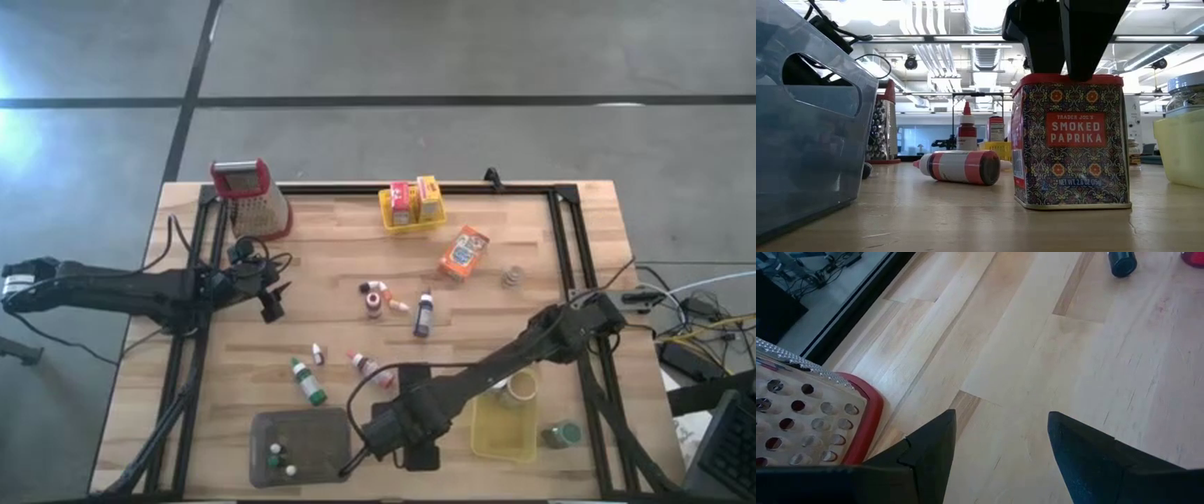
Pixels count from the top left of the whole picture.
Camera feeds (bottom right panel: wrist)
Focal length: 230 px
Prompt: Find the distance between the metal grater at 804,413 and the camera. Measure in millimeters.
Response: About 153mm from the camera.

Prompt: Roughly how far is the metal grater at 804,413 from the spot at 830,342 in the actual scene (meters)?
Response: They're about 0.148m apart.

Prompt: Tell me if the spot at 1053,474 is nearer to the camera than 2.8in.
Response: no

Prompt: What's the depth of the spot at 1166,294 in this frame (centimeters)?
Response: Roughly 17.6cm.

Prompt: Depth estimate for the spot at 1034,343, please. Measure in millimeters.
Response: 192mm from the camera.

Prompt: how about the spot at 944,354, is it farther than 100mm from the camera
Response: yes

